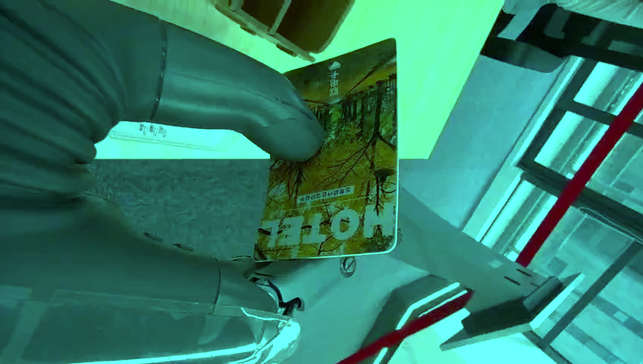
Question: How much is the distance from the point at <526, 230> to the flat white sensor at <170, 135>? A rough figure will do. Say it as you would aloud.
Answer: Thirteen feet

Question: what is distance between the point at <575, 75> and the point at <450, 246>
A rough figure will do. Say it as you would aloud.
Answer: Nine feet

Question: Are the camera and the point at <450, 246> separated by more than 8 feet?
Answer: No

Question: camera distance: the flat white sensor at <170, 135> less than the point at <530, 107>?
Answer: Yes

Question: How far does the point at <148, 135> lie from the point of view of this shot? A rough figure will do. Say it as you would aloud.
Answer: One foot

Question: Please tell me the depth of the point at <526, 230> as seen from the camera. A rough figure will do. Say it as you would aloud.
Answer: Eleven feet

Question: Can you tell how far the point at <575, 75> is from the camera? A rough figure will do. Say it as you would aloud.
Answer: Nine feet

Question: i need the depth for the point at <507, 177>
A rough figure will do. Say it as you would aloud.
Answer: Ten feet

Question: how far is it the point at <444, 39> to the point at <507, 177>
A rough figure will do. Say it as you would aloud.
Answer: Ten feet

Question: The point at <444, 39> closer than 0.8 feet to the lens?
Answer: No

